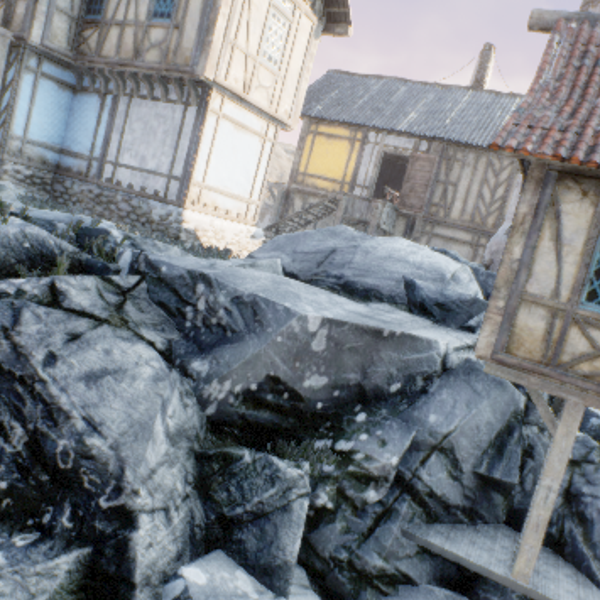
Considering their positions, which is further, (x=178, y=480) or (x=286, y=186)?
(x=286, y=186)

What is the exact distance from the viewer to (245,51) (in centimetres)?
1306

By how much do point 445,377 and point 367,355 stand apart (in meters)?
1.64

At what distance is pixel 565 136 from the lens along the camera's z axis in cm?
742

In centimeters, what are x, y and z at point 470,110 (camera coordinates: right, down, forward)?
(676, -748, 2100)

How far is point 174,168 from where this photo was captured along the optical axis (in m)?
13.3

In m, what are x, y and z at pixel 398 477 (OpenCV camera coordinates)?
(1.60, 2.87, 8.74)

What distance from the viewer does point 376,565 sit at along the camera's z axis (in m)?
8.43

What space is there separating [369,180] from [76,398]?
16.7 meters

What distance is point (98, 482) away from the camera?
6636mm

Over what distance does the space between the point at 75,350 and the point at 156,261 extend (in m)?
1.78

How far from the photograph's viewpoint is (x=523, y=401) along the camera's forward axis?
969 cm

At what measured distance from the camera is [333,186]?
22113 mm

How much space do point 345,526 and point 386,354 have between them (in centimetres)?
278

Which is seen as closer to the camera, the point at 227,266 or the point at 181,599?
the point at 181,599

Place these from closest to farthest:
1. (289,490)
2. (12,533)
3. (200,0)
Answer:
(12,533) < (289,490) < (200,0)

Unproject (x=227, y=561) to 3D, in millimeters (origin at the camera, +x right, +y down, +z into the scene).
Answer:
(-979, 3569, 7461)

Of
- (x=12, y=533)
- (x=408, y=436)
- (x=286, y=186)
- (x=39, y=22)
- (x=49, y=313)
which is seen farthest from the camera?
(x=286, y=186)

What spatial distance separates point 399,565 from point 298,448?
250 centimetres

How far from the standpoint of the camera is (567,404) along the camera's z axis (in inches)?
302

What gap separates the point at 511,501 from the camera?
9.81 metres

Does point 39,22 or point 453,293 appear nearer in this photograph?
point 453,293

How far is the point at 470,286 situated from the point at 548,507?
455cm
